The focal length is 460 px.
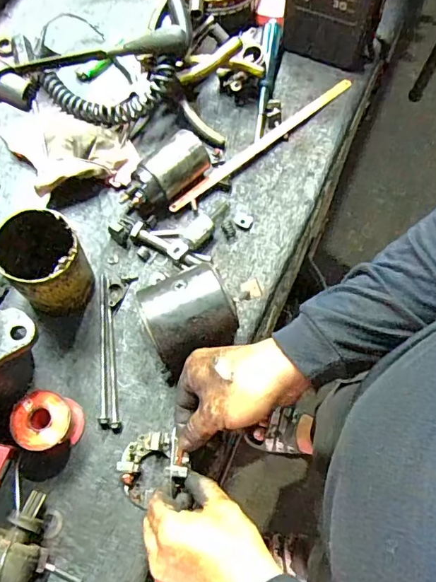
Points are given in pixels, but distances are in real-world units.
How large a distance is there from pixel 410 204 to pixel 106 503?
1.315 meters

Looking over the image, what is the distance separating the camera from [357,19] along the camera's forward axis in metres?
0.556

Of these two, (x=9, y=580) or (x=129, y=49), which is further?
(x=129, y=49)

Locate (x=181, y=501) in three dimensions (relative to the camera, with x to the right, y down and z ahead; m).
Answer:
(-0.033, 0.194, 0.420)

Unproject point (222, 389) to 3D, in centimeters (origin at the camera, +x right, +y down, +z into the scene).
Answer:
(0.3, 8.1, 37.6)

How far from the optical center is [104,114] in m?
0.546

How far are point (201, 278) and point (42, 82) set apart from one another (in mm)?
345

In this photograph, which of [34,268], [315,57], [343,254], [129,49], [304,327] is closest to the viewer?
[304,327]

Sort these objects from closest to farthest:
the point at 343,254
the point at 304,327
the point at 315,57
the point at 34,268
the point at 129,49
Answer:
1. the point at 304,327
2. the point at 34,268
3. the point at 129,49
4. the point at 315,57
5. the point at 343,254

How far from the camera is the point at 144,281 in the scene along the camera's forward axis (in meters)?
0.520

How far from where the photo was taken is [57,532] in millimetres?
428

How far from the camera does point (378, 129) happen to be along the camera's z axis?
1.462 meters

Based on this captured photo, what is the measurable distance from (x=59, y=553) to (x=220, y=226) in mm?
373

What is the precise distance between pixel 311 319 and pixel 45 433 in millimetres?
258

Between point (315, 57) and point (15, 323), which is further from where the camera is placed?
point (315, 57)

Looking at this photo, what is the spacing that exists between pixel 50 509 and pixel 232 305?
0.262 meters

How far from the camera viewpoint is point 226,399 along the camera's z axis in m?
0.373

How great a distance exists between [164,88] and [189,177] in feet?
0.345

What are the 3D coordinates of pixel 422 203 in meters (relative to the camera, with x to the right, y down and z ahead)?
(0.676, -0.289, 1.507)

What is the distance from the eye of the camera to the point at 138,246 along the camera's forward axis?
1.727 ft

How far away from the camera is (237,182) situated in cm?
56.1

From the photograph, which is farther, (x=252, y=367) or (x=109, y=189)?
(x=109, y=189)

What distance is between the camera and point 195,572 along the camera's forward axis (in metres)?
0.344
